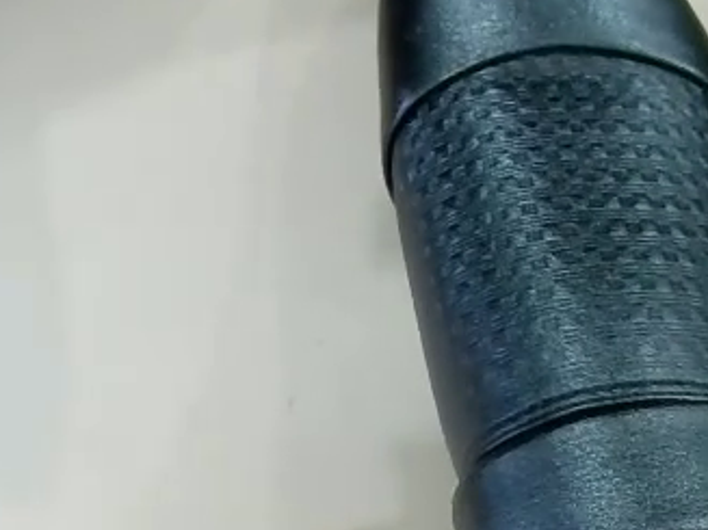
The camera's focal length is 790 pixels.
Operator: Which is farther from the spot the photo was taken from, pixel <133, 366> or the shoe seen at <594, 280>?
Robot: Pixel <133, 366>
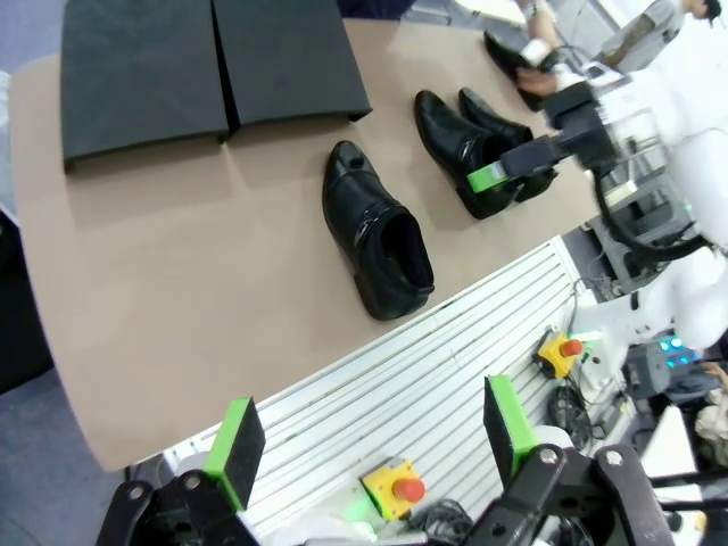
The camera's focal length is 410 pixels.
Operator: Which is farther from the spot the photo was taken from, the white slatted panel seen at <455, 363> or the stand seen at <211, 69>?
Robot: The white slatted panel
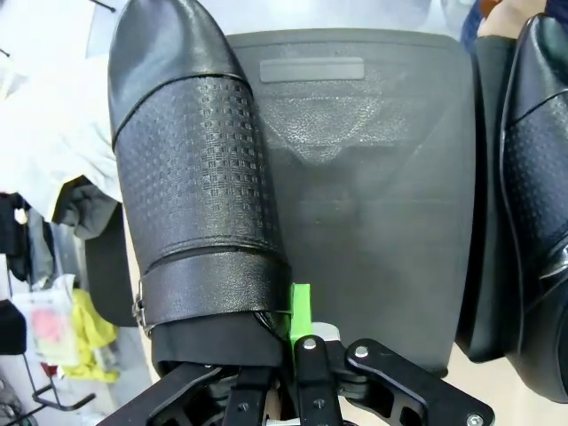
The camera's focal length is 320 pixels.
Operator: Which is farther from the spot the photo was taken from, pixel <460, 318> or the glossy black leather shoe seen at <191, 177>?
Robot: Pixel <460, 318>
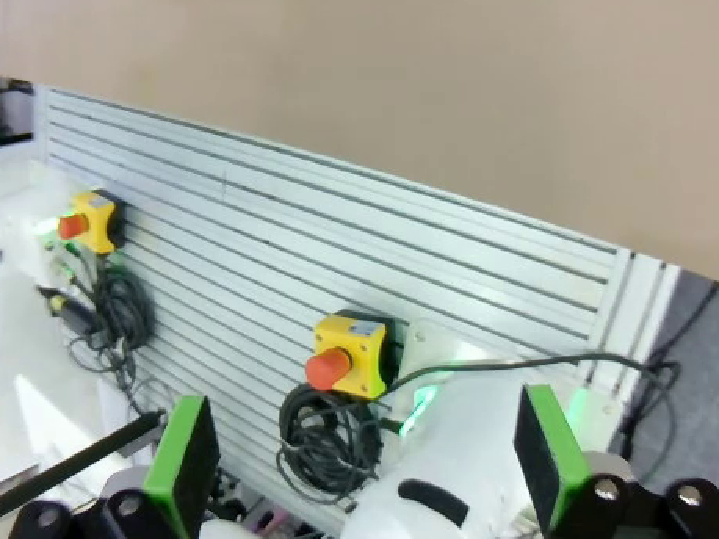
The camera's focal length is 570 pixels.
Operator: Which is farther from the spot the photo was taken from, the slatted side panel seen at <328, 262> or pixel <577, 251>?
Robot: The slatted side panel seen at <328, 262>
